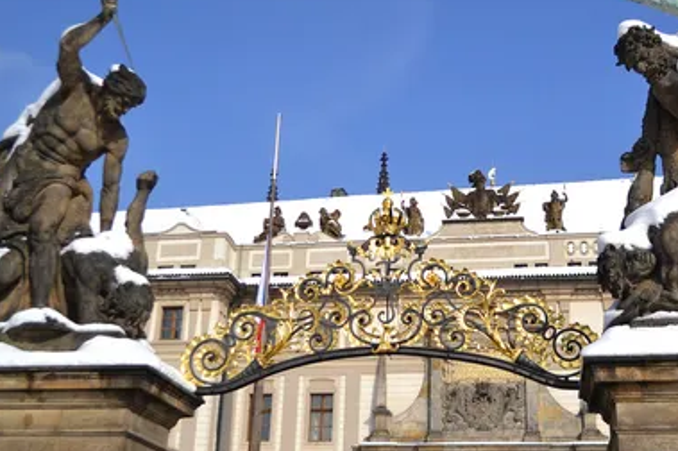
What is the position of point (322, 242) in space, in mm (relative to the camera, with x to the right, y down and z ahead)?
(-542, 583, 33937)

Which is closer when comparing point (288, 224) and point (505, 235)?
point (505, 235)

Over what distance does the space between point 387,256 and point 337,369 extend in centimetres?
2552

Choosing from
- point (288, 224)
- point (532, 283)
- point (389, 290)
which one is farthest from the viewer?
point (288, 224)

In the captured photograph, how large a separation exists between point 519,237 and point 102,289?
26463 millimetres

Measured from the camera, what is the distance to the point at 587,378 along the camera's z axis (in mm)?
6237

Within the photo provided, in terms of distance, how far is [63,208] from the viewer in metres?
7.33

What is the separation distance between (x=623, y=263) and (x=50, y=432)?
12.8 ft

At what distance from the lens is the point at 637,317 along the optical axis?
619cm

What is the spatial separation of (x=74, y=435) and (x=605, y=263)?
3.65m

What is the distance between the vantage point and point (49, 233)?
717 centimetres

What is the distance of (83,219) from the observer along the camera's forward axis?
7498 mm

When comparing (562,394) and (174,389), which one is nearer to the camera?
(174,389)

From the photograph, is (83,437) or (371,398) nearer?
(83,437)

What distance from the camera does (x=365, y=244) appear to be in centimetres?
795

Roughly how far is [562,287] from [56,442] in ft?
82.6

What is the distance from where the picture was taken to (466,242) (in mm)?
32735

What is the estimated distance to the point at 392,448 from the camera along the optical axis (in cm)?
3088

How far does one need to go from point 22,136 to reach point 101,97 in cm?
70

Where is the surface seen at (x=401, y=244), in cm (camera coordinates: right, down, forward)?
(51, 15, 794)

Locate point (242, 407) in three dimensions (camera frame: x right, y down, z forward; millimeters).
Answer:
(-3104, 5870, 32262)

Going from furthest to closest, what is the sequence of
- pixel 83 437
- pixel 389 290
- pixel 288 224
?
pixel 288 224
pixel 389 290
pixel 83 437

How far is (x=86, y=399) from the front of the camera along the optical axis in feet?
21.6
